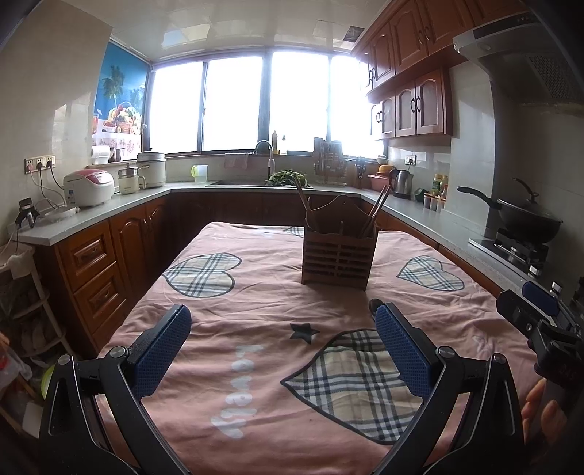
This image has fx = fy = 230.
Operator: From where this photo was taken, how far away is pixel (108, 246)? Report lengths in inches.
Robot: 35.1 inches
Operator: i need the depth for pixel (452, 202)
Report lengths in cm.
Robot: 93.3 centimeters
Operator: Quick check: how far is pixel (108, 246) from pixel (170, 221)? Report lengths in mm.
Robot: 723 millimeters
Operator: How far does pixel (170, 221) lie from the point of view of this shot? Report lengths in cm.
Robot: 159.4 centimeters
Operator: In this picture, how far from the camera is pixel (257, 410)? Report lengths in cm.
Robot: 19.3 centimeters
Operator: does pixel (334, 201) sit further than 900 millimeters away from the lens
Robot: nope
